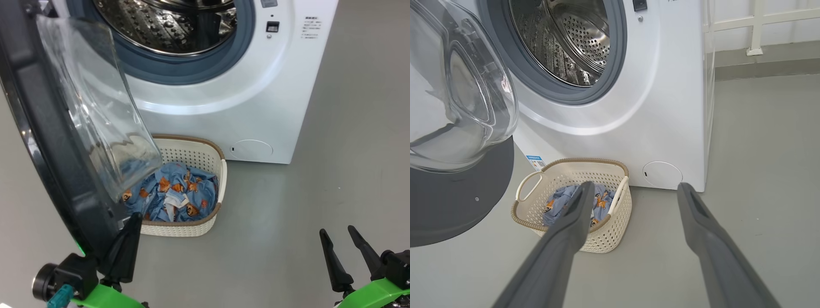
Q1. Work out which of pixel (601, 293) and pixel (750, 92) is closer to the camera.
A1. Pixel (601, 293)

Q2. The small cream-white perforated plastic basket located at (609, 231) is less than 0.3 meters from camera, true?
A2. No

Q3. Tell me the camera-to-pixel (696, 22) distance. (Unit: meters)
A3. 0.305 meters

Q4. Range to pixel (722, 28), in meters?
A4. 0.964 meters

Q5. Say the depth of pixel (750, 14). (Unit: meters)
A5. 0.911 meters

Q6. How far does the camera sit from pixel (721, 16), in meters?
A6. 0.961 meters

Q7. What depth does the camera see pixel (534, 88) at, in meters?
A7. 0.533 meters

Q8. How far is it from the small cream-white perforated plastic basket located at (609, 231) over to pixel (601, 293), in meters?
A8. 0.129 meters

